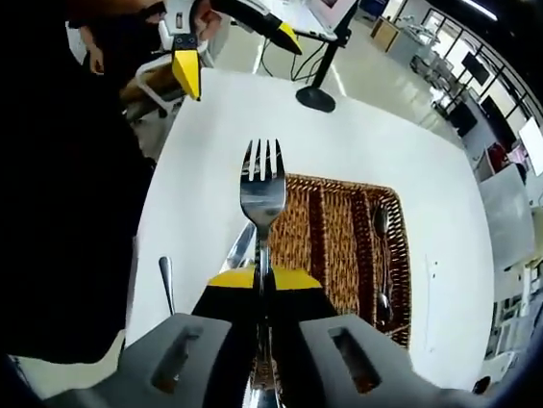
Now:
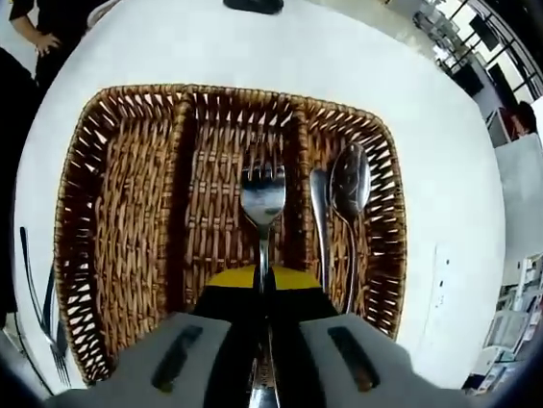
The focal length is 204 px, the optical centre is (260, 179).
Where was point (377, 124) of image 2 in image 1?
[392, 193]
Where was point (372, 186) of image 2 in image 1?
[389, 221]
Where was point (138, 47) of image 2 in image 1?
[251, 130]
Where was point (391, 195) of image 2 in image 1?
[399, 224]
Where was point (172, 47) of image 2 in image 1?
[277, 137]
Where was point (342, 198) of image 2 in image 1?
[377, 227]
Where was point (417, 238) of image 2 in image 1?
[414, 248]
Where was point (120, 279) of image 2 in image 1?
hidden
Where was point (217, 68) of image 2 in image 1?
[310, 158]
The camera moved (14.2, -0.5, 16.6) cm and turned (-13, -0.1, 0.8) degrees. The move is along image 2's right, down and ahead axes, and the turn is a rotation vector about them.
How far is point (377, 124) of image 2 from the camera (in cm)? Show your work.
In image 1: (392, 193)
Lens distortion: too large to triangulate
Estimated depth ≈ 14.7 cm
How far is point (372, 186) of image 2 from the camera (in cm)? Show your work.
In image 1: (389, 221)
Lens distortion: too large to triangulate
Estimated depth ≈ 16.6 cm
